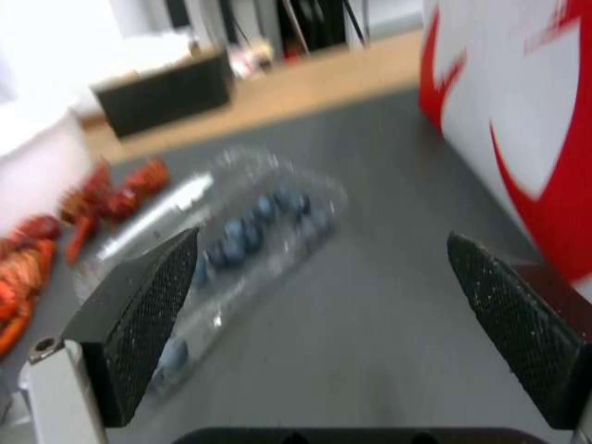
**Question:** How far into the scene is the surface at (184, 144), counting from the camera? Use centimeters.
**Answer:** It's roughly 48.6 centimeters from the lens.

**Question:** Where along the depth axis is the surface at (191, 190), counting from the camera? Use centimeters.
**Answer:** 32.0 centimeters from the camera.

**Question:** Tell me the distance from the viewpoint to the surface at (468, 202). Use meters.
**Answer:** Depth: 0.259 meters.

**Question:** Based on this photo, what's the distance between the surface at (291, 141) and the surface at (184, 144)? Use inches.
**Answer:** Estimated: 7.6 inches.

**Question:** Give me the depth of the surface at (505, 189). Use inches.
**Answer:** About 8.7 inches.

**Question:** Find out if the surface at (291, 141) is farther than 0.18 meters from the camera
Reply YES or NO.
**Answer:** YES.

